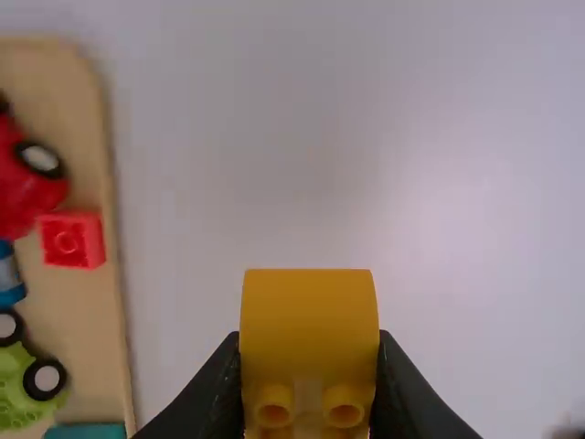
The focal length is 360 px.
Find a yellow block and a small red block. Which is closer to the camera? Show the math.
Yellow block: at (309, 329), depth ≈ 8.1 cm
Small red block: at (71, 240), depth ≈ 21.2 cm
Compare the depths: 8.1 < 21.2
Closer to the camera: yellow block
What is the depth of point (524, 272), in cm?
20.4
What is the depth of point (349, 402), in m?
0.078
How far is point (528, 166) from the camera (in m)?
0.188
